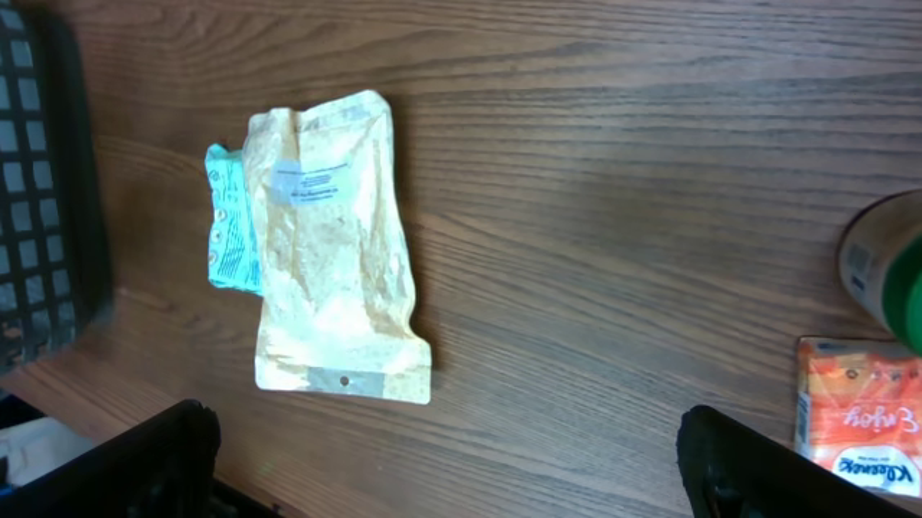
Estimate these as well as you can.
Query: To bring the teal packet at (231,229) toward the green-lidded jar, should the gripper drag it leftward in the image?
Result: no
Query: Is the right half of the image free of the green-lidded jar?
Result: no
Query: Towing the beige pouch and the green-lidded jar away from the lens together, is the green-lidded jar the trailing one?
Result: yes
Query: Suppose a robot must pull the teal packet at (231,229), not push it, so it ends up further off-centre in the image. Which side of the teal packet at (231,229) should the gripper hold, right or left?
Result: left
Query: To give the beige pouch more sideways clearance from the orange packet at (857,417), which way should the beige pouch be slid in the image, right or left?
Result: left
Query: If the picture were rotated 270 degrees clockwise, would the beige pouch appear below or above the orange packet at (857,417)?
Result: below
